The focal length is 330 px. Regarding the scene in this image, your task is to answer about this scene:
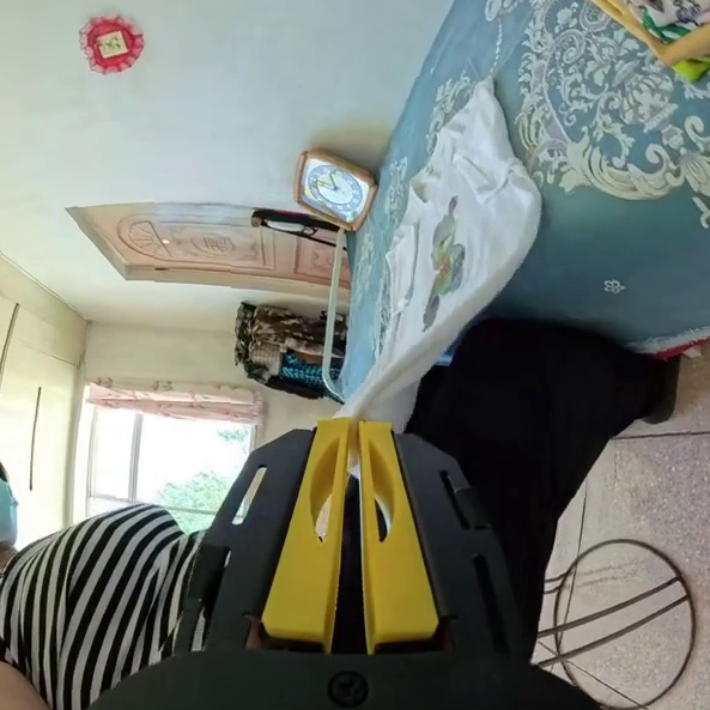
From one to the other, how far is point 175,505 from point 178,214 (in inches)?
127.58

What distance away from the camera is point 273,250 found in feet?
8.246

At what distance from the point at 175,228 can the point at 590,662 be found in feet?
10.184

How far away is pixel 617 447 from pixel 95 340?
4835 mm

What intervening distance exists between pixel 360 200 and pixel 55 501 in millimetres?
4442

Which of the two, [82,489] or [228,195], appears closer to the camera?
[228,195]

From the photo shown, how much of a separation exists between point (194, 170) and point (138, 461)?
3438mm

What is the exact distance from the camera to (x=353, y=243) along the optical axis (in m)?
1.844

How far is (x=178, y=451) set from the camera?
11.722ft

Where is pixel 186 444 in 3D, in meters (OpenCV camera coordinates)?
(-2.032, 0.995, 3.601)

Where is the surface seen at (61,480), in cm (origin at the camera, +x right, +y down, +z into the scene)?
(-359.2, 129.4, 291.5)

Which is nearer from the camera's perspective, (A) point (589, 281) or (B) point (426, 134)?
(A) point (589, 281)

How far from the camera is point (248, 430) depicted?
3754 mm

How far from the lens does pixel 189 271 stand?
9.226ft

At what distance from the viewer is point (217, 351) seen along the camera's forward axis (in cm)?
375.9

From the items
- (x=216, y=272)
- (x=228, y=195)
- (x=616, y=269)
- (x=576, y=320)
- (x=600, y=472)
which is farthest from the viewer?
(x=216, y=272)

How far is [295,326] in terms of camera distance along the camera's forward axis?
3.067 m

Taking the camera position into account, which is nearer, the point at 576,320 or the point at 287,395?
the point at 576,320

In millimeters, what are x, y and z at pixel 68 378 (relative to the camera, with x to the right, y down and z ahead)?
(-3417, 86, 3162)

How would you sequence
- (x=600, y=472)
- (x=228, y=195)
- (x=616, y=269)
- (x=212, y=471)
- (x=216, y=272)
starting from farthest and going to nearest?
1. (x=212, y=471)
2. (x=216, y=272)
3. (x=228, y=195)
4. (x=600, y=472)
5. (x=616, y=269)

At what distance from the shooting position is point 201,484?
11.667 ft

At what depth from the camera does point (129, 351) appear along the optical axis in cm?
354.8

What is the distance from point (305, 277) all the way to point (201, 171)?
4.560ft
